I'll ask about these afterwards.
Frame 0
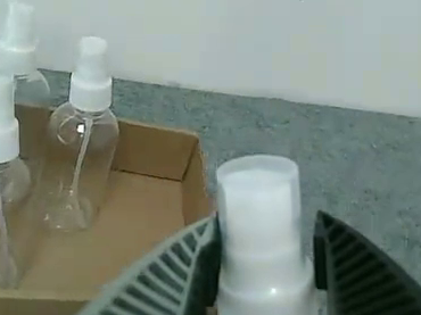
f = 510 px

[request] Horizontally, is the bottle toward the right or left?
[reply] Left
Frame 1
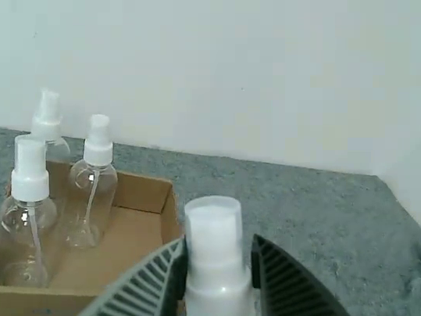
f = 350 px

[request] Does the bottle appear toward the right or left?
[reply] Left
